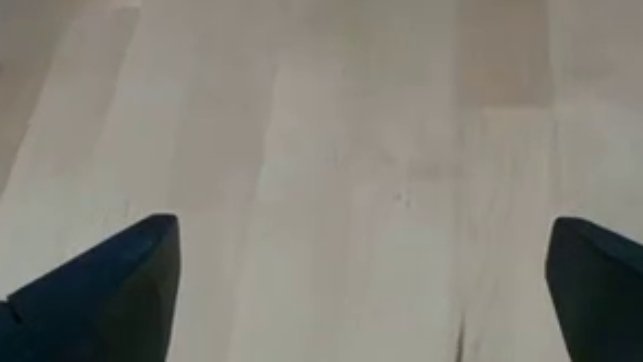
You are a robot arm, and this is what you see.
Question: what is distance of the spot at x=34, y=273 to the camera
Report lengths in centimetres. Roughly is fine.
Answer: Depth: 35 cm.

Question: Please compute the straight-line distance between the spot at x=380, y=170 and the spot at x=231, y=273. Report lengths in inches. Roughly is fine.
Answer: It's about 3 in.

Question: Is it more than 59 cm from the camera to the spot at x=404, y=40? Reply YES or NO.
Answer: NO

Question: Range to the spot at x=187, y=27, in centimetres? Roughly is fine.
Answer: Somewhere near 41 cm.

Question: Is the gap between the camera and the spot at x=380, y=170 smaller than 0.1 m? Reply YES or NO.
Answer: NO

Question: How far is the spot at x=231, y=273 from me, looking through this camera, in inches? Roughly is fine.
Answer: It's 13 in away.

